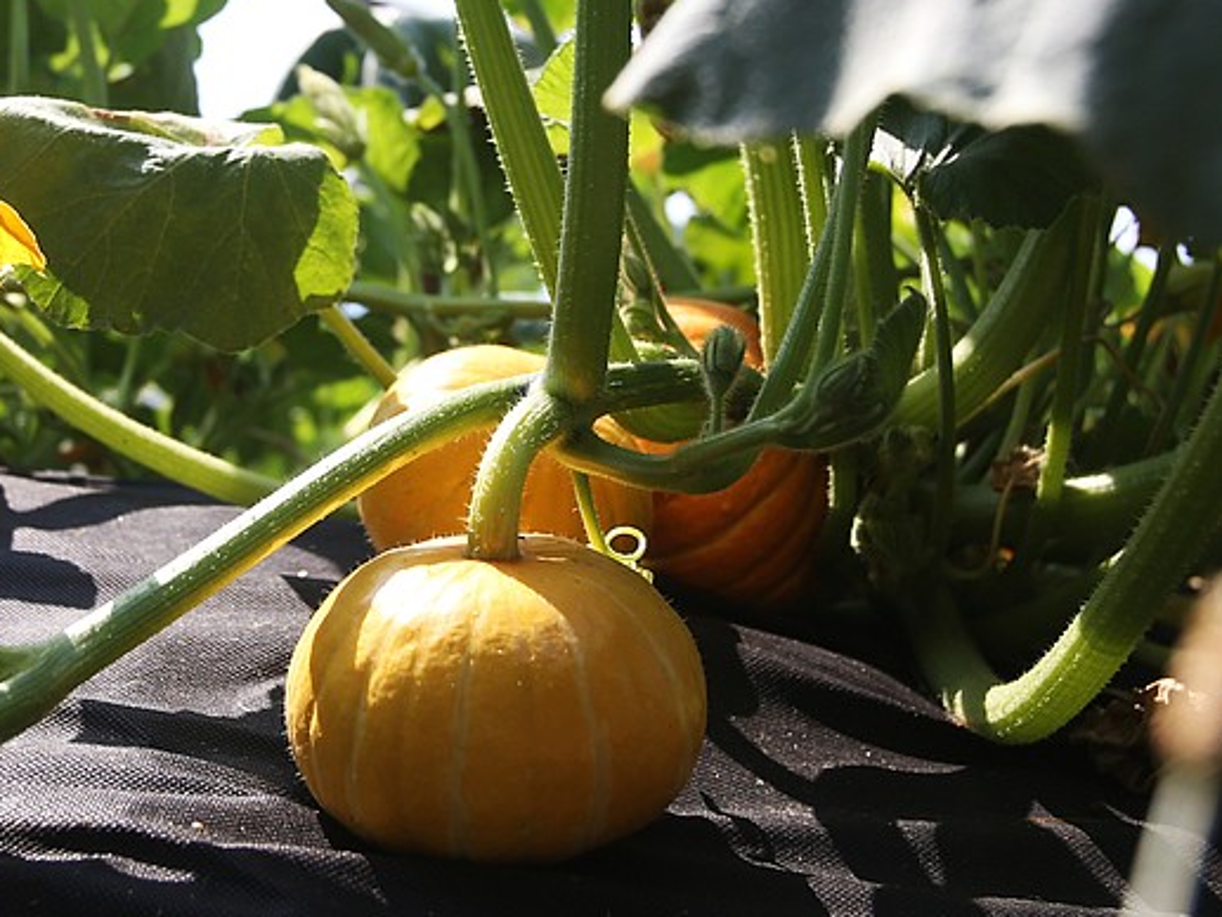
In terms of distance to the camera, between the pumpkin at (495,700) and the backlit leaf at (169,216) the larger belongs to the backlit leaf.
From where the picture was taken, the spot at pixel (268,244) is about 1.067 meters away.
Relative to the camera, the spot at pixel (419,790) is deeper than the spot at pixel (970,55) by 0.252 meters.
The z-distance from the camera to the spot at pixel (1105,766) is 0.980 meters.
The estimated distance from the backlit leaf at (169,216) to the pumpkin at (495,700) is 0.284 meters.
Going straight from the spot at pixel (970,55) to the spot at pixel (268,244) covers 0.499 meters.
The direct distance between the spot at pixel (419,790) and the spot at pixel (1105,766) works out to 0.275 meters.
